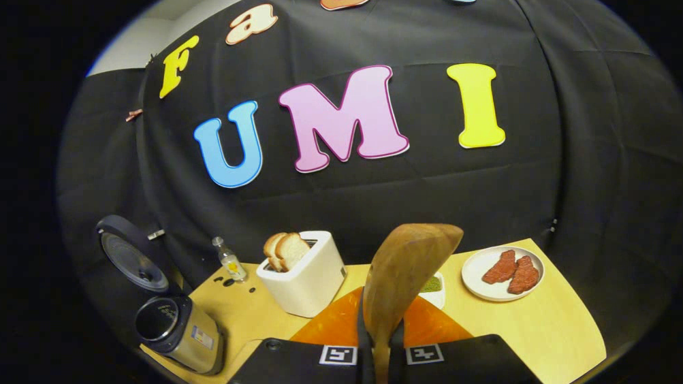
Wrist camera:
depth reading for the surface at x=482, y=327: 10.7 inches
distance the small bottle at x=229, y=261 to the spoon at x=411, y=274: 28.3 inches
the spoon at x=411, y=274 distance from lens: 3.2 inches
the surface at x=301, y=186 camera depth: 27.5 inches
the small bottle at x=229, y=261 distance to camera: 24.8 inches
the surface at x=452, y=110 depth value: 21.3 inches
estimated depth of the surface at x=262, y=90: 24.7 inches
